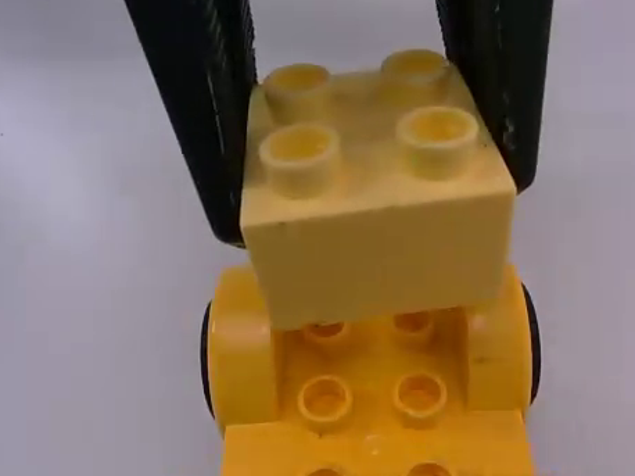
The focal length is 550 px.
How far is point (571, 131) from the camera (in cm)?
18.1
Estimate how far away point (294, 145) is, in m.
0.07
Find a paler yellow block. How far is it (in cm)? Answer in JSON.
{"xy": [379, 190], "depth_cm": 6.7}
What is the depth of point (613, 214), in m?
0.15
